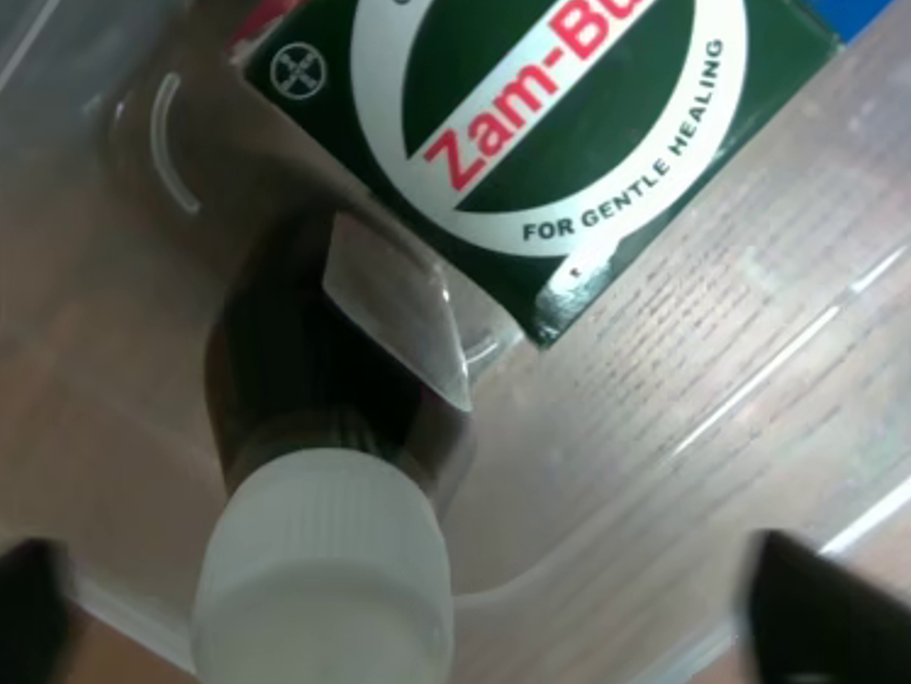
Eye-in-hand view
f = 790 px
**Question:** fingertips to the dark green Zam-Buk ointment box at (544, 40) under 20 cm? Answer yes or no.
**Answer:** yes

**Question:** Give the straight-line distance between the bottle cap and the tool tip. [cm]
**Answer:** Around 1.2 cm, I'd say.

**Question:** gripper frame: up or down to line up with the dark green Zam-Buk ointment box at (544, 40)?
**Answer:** The gripper should go up.

